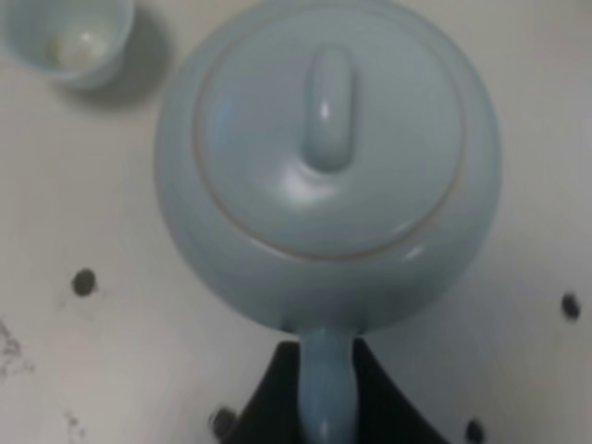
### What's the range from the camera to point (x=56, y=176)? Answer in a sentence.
I'd estimate 25.3 cm.

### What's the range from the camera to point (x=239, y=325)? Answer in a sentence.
I'd estimate 24.7 cm.

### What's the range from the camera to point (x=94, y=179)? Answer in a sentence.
I'd estimate 25.5 cm.

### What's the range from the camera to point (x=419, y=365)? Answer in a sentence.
I'd estimate 25.5 cm.

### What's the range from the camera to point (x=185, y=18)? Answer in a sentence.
I'd estimate 27.8 cm.

